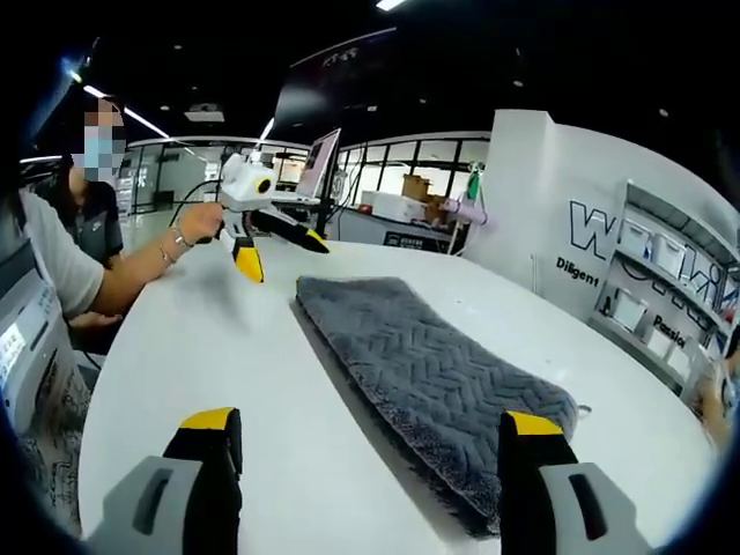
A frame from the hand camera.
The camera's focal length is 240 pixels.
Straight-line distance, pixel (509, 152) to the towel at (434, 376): 286 cm.
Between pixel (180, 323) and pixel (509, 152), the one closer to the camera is pixel (180, 323).
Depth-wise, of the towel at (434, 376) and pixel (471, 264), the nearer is the towel at (434, 376).
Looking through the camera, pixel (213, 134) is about 397 cm away.
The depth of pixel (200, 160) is 411 cm.
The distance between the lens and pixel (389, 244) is 228 cm.
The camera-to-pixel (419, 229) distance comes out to 233 cm.
